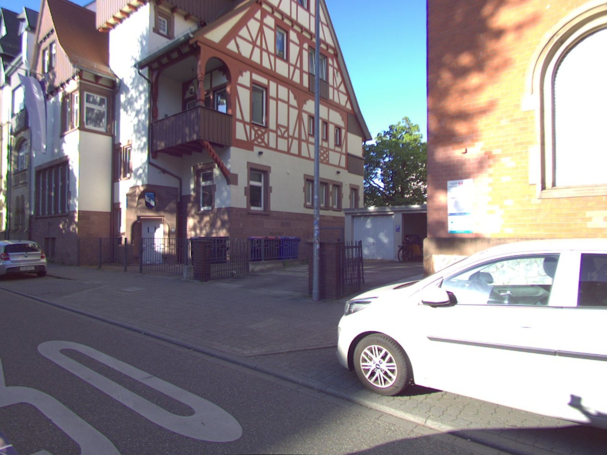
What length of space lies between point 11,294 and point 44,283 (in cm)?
265

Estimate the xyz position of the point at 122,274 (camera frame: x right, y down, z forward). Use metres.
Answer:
(-7.00, 1.78, 14.13)

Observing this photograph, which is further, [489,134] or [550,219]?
[489,134]

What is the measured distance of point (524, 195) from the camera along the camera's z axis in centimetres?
634

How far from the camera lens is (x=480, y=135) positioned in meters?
6.73

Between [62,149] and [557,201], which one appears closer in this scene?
[557,201]

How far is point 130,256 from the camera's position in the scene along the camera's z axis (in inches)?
666

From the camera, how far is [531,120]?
6334mm

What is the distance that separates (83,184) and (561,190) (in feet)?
59.9

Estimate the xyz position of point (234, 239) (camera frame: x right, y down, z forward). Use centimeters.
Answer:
(-295, 50, 1585)

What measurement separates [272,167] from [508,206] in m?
12.6

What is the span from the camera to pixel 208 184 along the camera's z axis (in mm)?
19221

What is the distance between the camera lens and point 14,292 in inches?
414

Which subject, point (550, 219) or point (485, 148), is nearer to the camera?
point (550, 219)

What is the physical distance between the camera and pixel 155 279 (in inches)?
494

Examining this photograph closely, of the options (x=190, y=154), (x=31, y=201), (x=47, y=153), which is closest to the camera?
(x=190, y=154)

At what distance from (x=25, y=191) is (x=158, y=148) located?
39.4ft

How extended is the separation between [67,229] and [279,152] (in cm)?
1101

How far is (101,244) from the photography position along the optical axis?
51.1ft

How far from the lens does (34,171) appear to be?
68.4ft

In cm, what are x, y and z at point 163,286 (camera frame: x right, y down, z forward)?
(-414, 169, 1090)

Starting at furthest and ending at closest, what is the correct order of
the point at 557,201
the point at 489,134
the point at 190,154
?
the point at 190,154, the point at 489,134, the point at 557,201

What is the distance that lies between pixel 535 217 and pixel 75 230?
711 inches
